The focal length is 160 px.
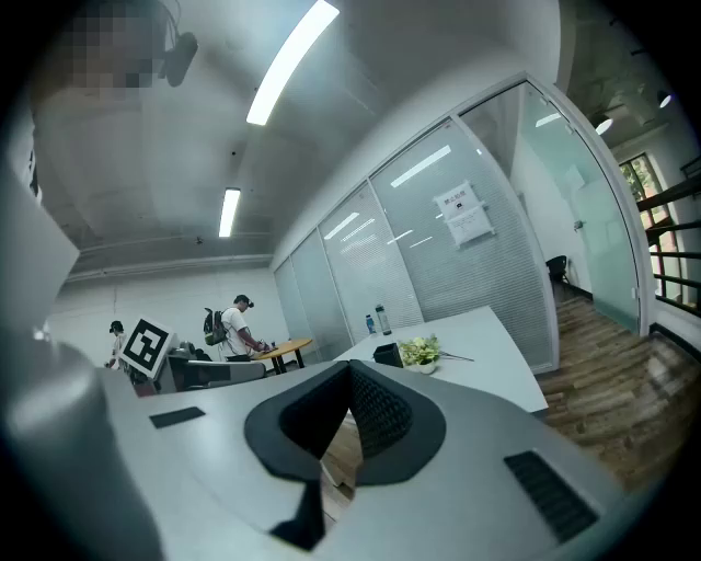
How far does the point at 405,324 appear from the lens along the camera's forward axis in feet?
5.522

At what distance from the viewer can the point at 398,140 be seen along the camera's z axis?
149.4 centimetres

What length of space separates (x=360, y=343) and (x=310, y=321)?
2009 millimetres

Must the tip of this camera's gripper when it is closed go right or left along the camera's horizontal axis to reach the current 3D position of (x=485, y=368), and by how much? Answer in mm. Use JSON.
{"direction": "right", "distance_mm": 431}

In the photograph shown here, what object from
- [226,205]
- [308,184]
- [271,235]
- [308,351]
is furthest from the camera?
[271,235]

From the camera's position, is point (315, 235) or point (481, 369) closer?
point (481, 369)

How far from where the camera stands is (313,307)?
2.946 meters

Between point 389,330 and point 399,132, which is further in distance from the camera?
point 399,132

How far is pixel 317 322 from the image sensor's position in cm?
293.1

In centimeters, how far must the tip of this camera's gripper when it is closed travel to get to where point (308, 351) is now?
366.0

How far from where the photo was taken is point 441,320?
44.15 inches

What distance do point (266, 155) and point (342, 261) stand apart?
7.542 feet

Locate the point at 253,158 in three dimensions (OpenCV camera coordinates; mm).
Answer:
(-1670, -2078, 2231)

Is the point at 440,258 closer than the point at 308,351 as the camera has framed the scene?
Yes

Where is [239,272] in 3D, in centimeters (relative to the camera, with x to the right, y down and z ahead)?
(-288.9, -18.0, 382.4)

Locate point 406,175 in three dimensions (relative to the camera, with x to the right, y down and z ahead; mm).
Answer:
(576, -1064, 1496)

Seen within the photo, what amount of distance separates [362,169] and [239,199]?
270.0 cm

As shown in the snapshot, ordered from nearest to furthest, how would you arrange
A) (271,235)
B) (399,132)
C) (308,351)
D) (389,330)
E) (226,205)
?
(389,330) → (399,132) → (226,205) → (308,351) → (271,235)

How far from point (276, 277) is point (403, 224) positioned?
3582 mm

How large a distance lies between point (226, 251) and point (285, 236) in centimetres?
184.3

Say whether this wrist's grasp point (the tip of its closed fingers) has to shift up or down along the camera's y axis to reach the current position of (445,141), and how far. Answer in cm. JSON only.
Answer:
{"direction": "up", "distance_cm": 134.4}

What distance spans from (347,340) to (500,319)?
191.3 cm

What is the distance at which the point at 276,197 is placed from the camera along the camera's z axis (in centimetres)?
325.7

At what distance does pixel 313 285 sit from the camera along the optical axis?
2875 mm

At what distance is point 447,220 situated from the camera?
129.9cm

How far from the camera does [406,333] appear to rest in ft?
3.754

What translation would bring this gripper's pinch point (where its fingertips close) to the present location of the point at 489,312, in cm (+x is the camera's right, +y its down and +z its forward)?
(86.1, 15.5, 73.4)
